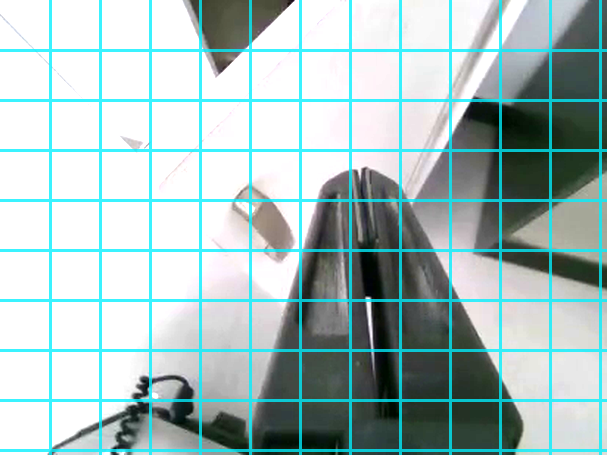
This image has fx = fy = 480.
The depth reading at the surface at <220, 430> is 98 cm.
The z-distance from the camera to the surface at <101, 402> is 104 cm.
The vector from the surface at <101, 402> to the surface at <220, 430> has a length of 27 cm.
